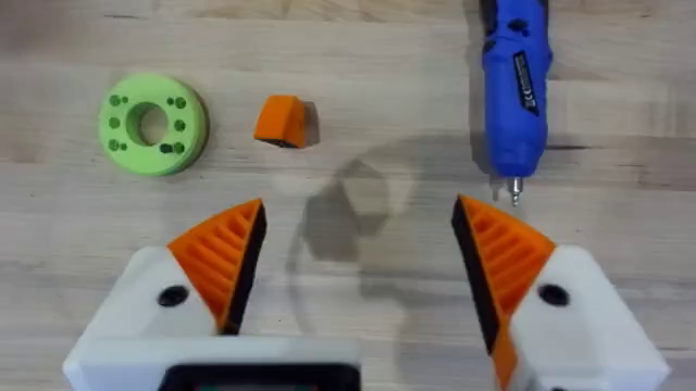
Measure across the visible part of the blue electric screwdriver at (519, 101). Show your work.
Real span ≈ 4.4 cm
Edges: (485, 103), (545, 101)
Span in pixels = √((545 − 485)² + (103 − 101)²) = 60 px
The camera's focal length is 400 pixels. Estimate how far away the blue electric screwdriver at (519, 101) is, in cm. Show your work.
Distance = focal length × real span ÷ span in pixels = 400 × 4.4 ÷ 60 = 29.3 cm
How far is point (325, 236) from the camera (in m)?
0.358
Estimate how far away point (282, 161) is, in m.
0.357
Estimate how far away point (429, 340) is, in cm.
35.7
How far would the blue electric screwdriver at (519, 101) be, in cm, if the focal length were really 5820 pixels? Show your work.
Distance = focal length × real span ÷ span in pixels = 5820 × 4.4 ÷ 60 = 426.8 cm
